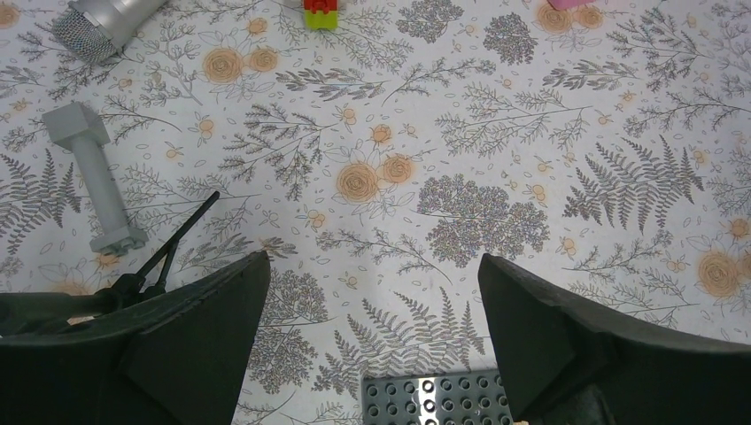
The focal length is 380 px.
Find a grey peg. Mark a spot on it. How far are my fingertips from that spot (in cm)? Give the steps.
Where the fingertips would meet: at (371, 264), depth ≈ 14.9 cm
Grey peg: at (76, 130), depth ≈ 32.7 cm
Ahead = object depth - fingertip depth = 32.7 - 14.9 = 17.8 cm
Right of the fingertips ≈ -25.9 cm
Down from the fingertips ≈ -9.4 cm
Straight-line distance = sqrt(ahead^2 + right^2 + down^2) = sqrt(17.8^2 + (-25.9)^2 + (-9.4)^2) = 32.8 cm
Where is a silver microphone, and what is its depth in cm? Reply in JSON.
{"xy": [95, 27], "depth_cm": 33.6}
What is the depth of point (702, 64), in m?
0.42
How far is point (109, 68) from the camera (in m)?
0.37
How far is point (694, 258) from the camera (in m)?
0.37
